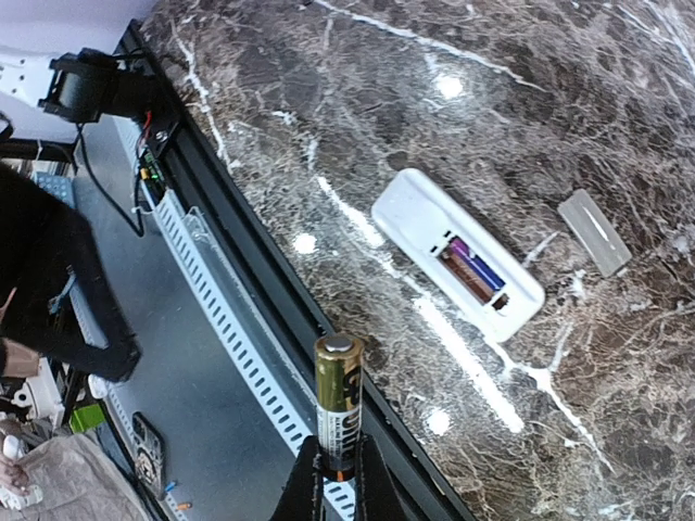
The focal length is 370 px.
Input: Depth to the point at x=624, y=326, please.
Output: around 19.1 centimetres
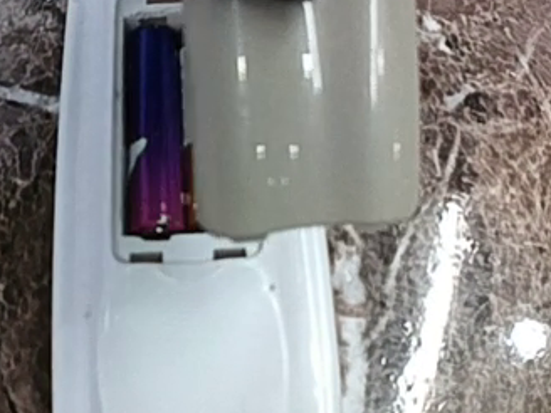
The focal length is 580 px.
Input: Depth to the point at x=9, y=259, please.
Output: around 10.8 centimetres
